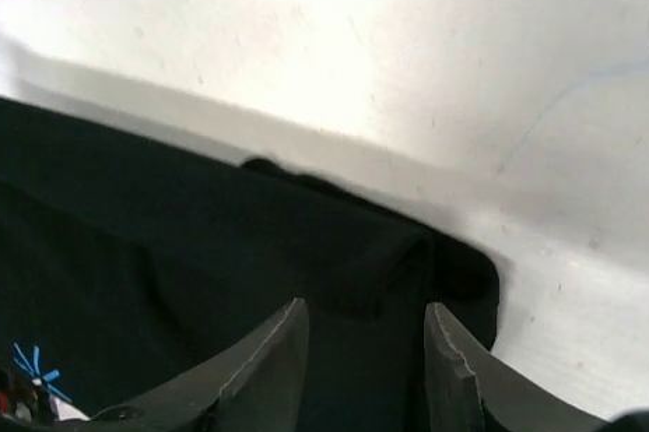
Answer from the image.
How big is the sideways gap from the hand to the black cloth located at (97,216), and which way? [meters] Close to 0.115m to the left.
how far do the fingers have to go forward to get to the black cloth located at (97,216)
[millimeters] 73mm from the fingertips.
